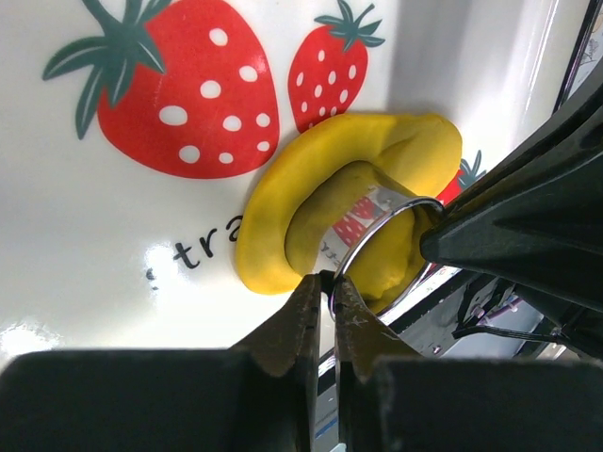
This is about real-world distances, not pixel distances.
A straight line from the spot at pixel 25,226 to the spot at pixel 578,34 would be 27 cm long.
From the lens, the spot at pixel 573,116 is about 12 cm away.
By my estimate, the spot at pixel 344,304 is 11 cm from the camera.
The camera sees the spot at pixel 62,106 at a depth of 9 cm.
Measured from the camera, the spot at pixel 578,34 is 21 cm away.
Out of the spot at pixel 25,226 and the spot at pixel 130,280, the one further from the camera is the spot at pixel 130,280.
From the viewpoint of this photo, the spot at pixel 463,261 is 16 cm away.
